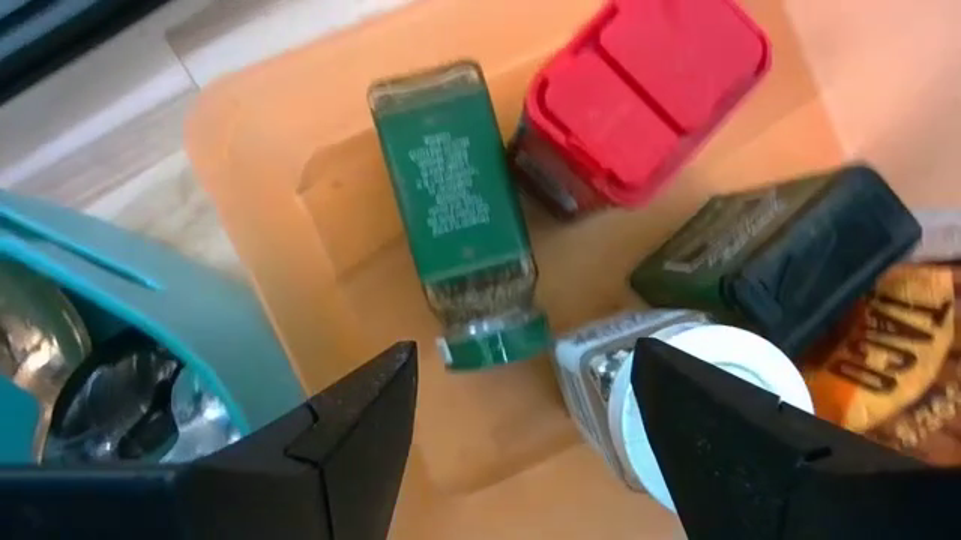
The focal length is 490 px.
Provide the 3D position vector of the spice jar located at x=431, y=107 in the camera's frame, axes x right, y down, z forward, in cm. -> (-1.7, -5.5, 15.8)
